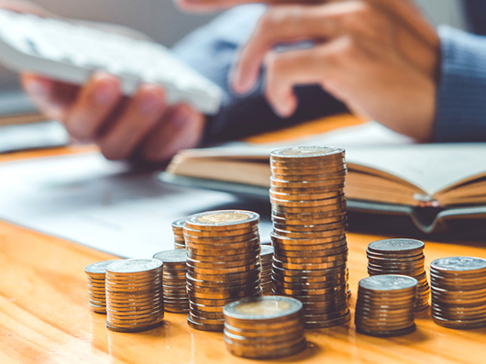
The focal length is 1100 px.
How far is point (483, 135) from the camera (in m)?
0.580
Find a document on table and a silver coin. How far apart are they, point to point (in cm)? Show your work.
Document on table: pixel (76, 202), depth ≈ 56.2 cm
Silver coin: pixel (263, 307), depth ≈ 37.3 cm
Gap in the image plane ≈ 9.5 cm
Depth gap = 56.2 - 37.3 = 18.9 cm
Straight-line distance = √(gap in the image plane² + depth gap²) = √(9.5² + 18.9²) = 21.2 cm
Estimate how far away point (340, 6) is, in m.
0.603
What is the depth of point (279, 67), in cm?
60.1
